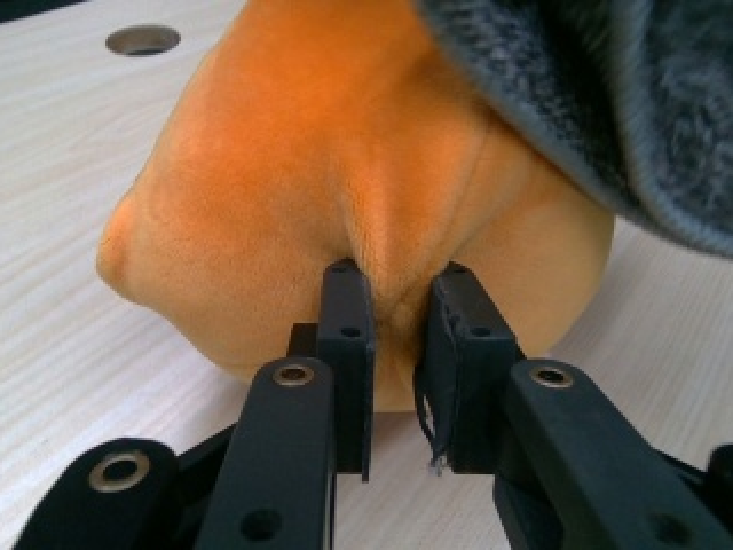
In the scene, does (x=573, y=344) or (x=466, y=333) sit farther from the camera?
(x=573, y=344)

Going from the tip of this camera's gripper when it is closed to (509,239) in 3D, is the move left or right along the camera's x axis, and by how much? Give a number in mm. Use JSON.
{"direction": "right", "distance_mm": 25}

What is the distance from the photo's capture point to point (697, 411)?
0.609 feet

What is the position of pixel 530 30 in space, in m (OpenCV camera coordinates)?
(0.039, -0.058, 0.119)

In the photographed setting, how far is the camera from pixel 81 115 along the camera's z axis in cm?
27.4

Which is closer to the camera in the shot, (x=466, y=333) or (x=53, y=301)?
(x=466, y=333)

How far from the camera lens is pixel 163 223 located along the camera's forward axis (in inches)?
4.09

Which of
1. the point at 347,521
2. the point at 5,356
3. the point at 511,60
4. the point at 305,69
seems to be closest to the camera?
the point at 305,69

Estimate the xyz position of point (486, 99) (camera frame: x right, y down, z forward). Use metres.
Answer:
(0.030, -0.044, 0.125)

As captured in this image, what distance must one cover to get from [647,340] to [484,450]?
157 mm

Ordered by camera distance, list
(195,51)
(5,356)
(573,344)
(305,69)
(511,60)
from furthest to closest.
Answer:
1. (195,51)
2. (573,344)
3. (5,356)
4. (511,60)
5. (305,69)

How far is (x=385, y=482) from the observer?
0.519ft

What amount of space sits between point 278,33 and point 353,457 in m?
0.081

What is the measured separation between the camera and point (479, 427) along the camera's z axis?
0.261 feet

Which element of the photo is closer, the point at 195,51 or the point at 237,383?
the point at 237,383

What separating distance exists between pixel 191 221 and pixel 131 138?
0.196 metres

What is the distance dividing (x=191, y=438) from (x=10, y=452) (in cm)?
5.6

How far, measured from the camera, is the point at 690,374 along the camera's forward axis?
0.196m

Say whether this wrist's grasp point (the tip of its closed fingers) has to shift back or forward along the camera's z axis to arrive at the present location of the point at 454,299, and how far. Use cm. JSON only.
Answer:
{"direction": "back", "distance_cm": 2.4}

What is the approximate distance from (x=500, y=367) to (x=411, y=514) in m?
0.096

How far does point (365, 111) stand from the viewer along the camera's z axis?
4.48 inches

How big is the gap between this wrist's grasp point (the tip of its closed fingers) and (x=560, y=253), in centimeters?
4.1

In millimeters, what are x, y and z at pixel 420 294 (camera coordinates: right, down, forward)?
(11, 4, 98)

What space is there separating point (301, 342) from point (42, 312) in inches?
5.93

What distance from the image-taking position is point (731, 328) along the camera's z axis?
8.41 inches

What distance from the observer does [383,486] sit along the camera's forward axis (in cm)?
15.7

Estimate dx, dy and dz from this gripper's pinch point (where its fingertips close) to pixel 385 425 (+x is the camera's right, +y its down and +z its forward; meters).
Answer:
(0.000, 0.045, 0.058)
